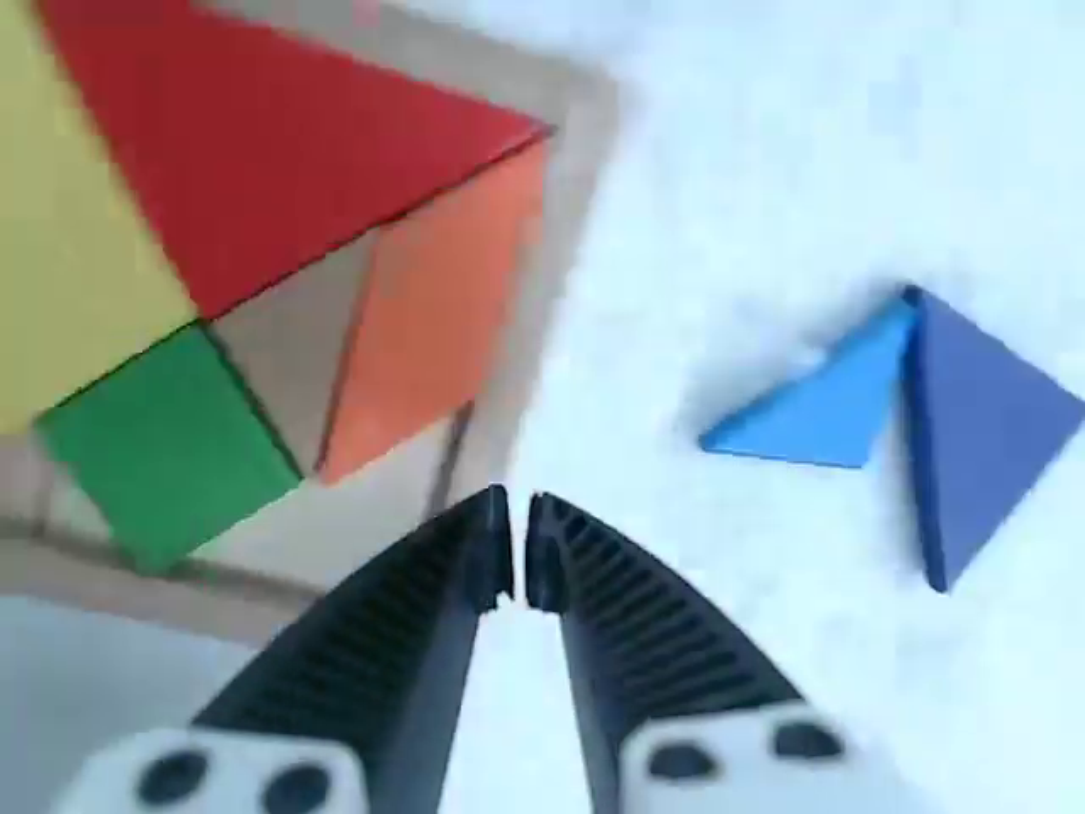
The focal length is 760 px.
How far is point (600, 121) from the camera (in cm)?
13.9
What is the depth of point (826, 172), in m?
0.143
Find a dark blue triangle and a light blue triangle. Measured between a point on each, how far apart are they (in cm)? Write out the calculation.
Dark blue triangle: at (984, 433), depth ≈ 14.9 cm
Light blue triangle: at (814, 416), depth ≈ 14.5 cm
Offset across the image ≈ 3.4 cm
Depth offset = 14.9 − 14.5 = 0.4 cm
Straight-line distance = √(offset across the image² + depth offset²) = √(3.4² + 0.4²) = 3.4 cm
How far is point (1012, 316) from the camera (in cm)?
15.1
